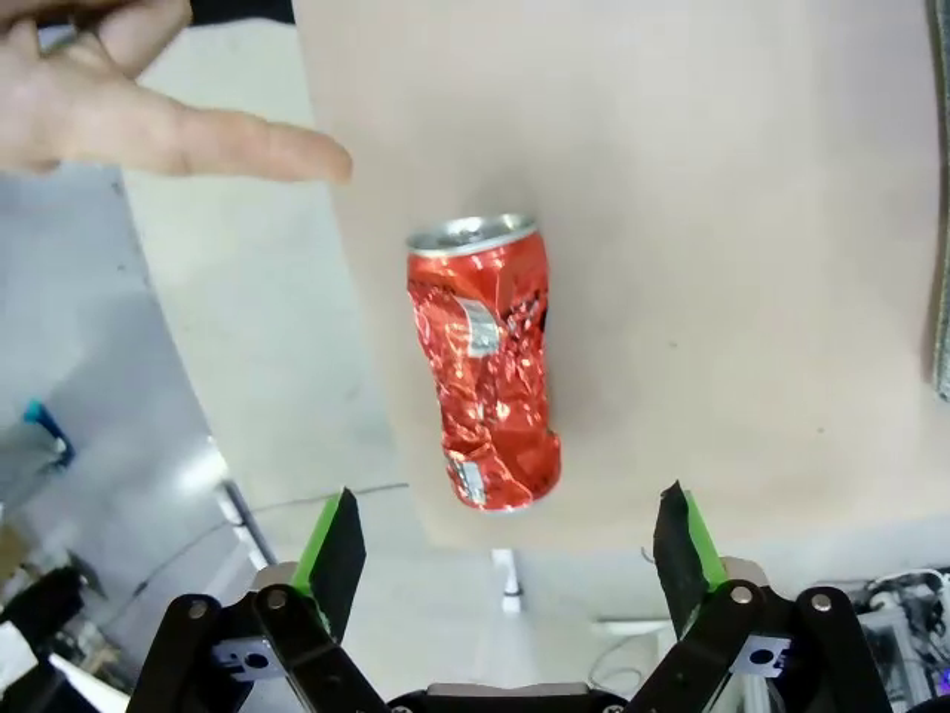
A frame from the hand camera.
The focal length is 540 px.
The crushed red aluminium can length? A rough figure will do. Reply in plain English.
Looks like 0.12 metres.
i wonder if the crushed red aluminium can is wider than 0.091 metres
No.
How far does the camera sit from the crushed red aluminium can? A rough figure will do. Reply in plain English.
Estimated at 0.18 metres.
